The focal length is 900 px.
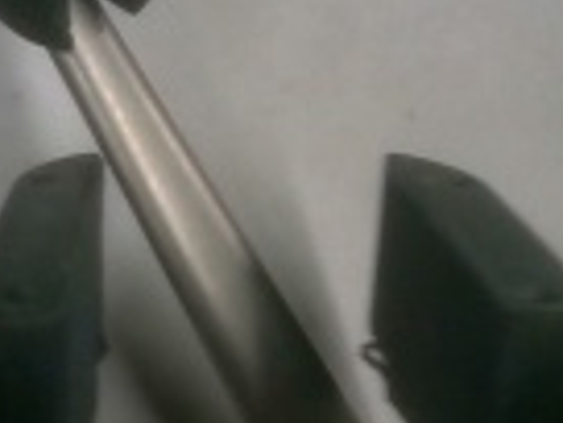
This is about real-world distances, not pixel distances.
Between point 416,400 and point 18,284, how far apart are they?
0.04 metres

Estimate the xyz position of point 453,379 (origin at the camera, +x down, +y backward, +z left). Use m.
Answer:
(0.014, -0.080, -0.014)

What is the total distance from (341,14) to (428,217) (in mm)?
61

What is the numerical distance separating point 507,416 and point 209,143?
0.06 metres

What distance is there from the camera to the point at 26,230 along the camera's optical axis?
78mm

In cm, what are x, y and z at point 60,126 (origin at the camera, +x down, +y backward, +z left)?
(-1.2, -12.1, 3.1)

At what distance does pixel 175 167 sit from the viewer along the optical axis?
0.10 meters

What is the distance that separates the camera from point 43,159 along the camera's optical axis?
11.9cm

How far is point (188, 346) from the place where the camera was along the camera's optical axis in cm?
11.5

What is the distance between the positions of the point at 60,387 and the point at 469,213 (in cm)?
4.0

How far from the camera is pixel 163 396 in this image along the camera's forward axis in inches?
4.47

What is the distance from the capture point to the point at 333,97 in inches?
5.20

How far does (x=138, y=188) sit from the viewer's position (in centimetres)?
9.9

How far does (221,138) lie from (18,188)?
0.147 ft

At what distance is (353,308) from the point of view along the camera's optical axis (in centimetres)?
12.3

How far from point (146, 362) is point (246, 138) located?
0.112ft

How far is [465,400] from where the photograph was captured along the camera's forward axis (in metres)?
0.08

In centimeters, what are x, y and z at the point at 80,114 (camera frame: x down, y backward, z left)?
(-1.3, -12.2, 2.8)
